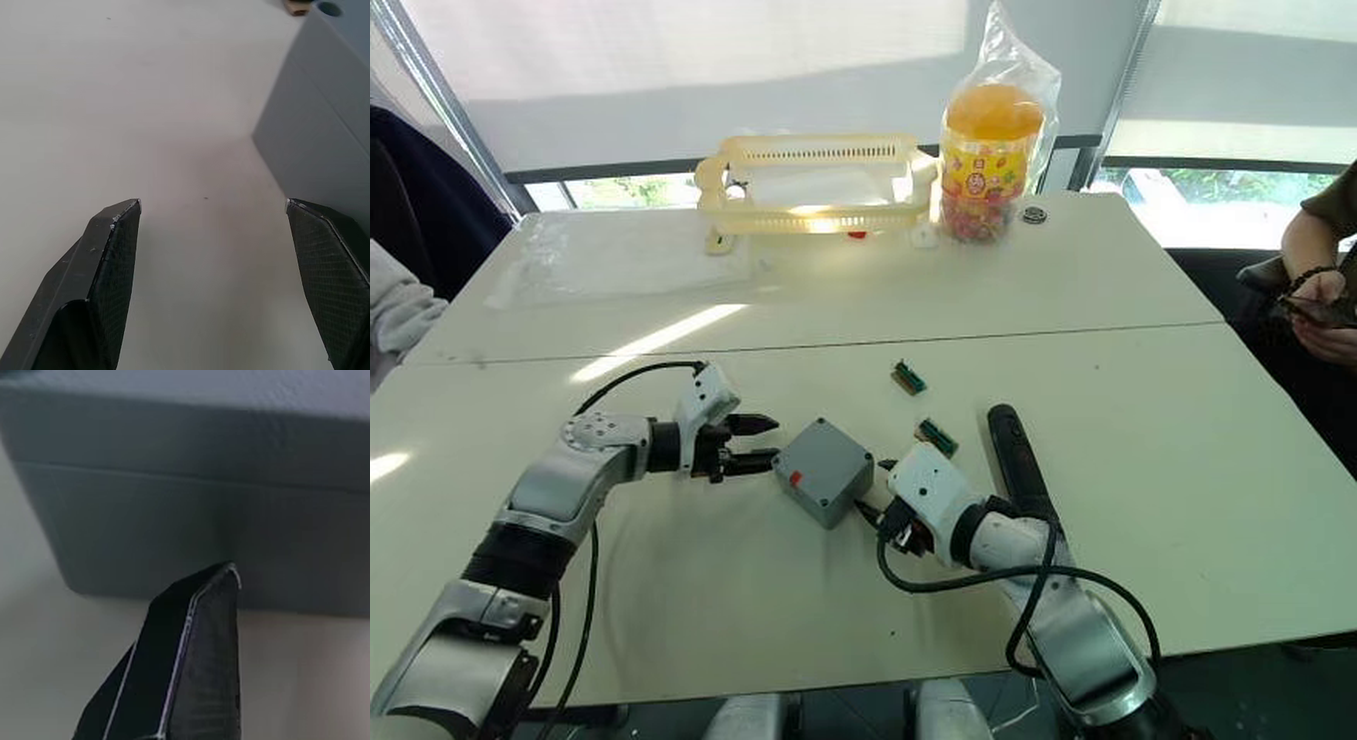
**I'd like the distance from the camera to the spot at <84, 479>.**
~3.4 inches

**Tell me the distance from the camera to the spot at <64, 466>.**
~3.3 inches

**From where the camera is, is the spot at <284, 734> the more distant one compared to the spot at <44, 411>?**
yes

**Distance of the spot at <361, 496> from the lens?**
~3.3 inches

